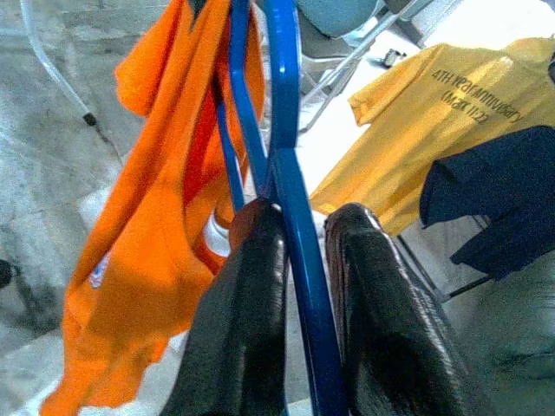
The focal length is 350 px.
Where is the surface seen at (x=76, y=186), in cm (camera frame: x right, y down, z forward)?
(-50.1, -4.3, 87.3)

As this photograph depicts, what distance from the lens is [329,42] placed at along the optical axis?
1110 mm

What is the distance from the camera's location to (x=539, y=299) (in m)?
0.98

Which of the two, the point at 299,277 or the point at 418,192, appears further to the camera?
the point at 418,192

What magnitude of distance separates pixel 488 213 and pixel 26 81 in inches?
47.95

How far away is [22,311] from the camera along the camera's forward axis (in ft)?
2.31

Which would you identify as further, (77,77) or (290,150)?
(77,77)

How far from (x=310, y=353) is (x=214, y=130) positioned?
138 millimetres

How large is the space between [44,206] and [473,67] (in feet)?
3.30

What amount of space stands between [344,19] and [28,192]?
982 millimetres

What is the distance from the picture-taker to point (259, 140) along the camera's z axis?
0.14m

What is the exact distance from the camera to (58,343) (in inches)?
27.61

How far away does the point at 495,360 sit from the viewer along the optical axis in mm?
913

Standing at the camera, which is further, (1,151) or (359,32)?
(359,32)

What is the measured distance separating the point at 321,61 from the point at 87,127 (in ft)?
2.24

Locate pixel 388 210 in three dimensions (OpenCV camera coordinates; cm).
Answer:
(32.6, 1.8, 102.6)

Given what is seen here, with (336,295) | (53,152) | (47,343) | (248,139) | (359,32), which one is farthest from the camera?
(359,32)

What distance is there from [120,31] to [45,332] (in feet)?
3.28

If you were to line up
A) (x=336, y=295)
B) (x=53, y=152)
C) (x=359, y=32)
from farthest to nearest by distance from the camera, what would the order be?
(x=359, y=32), (x=53, y=152), (x=336, y=295)

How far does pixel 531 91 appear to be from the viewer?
2.468 feet

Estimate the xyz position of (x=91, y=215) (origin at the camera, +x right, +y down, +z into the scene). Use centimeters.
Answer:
(-45.5, 2.8, 85.5)

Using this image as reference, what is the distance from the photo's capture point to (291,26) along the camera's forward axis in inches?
3.42

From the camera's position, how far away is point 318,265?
0.272 ft
